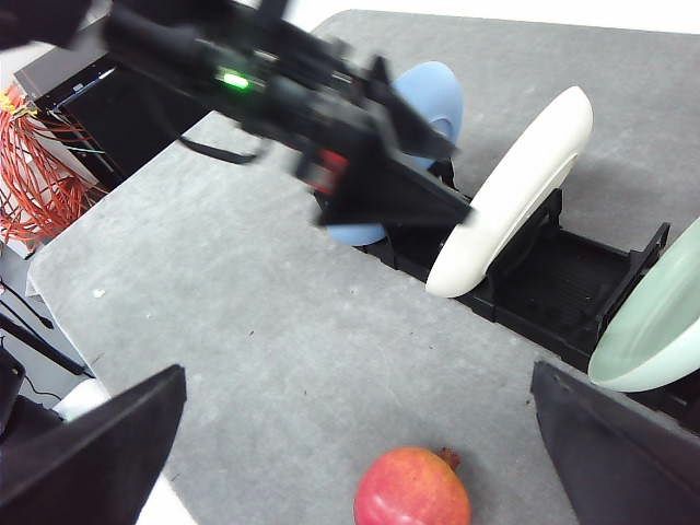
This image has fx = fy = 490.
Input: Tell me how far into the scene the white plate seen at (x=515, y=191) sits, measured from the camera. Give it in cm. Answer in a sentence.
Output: The z-distance from the camera to the white plate seen at (x=515, y=191) is 32.4 centimeters.
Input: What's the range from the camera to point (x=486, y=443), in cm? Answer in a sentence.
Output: Looking through the camera, point (x=486, y=443) is about 39.7 centimeters away.
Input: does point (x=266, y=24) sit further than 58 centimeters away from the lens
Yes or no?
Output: no
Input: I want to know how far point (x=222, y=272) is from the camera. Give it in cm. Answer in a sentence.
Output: Point (x=222, y=272) appears at a camera distance of 63.6 centimeters.
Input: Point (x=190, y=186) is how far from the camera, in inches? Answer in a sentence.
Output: Measured from the camera, point (x=190, y=186) is 31.4 inches away.
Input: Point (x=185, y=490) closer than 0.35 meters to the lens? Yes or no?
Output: no
